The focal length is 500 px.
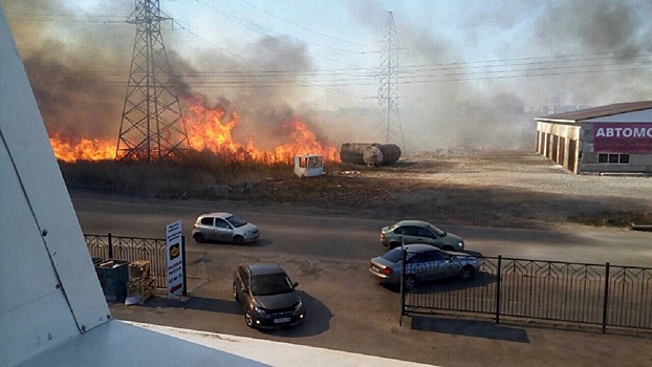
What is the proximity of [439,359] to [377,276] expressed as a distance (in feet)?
13.8

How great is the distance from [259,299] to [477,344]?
15.7 feet

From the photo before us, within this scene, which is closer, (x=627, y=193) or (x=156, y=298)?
(x=156, y=298)

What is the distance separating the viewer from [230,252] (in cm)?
1748

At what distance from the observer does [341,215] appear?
78.2ft

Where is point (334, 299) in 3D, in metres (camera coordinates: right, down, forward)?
(0.23, 2.99, 12.93)

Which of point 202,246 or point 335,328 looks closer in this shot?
point 335,328

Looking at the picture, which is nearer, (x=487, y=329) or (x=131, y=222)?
(x=487, y=329)

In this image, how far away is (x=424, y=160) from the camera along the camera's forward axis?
2095 inches

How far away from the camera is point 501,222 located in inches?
880

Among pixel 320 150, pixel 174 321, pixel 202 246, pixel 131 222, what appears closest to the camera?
pixel 174 321

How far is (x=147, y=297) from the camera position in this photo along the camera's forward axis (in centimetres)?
1297

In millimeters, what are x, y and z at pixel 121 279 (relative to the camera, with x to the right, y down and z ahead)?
(-5251, 2457, 12852)

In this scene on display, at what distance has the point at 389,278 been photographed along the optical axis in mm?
13484

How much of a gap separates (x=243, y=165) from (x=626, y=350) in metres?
33.2

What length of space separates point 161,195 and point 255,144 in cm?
2707

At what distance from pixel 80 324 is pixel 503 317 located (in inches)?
442

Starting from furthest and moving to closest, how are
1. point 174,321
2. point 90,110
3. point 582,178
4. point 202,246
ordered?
point 90,110
point 582,178
point 202,246
point 174,321

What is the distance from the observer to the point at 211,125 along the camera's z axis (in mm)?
52344

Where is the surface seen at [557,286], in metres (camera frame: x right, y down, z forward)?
(5.94, 2.65, 12.88)

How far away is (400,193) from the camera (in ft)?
96.1

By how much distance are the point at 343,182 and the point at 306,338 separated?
75.8 ft

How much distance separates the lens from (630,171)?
37.8 metres
